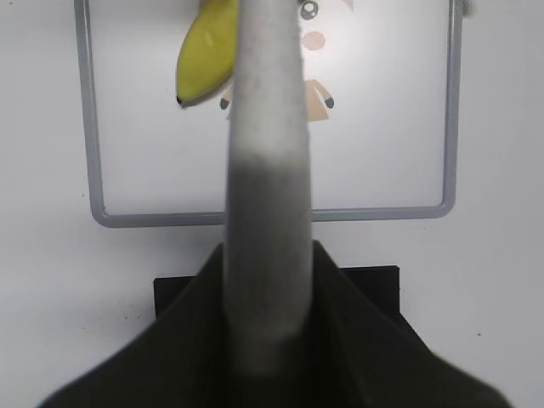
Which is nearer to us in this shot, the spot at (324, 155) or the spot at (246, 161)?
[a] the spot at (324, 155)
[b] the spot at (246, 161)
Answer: [b] the spot at (246, 161)
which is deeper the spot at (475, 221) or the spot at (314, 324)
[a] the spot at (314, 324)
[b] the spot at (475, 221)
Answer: [b] the spot at (475, 221)
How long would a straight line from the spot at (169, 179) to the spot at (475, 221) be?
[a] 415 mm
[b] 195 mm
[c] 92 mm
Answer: [b] 195 mm
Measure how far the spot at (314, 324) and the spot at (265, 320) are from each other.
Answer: 15 mm
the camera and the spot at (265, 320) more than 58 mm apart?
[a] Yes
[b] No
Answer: [a] Yes
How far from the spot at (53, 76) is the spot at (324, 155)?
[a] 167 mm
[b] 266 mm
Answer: [a] 167 mm
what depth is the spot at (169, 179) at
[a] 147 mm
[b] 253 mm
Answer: [b] 253 mm
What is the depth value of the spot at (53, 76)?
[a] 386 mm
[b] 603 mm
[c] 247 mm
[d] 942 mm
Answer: [c] 247 mm
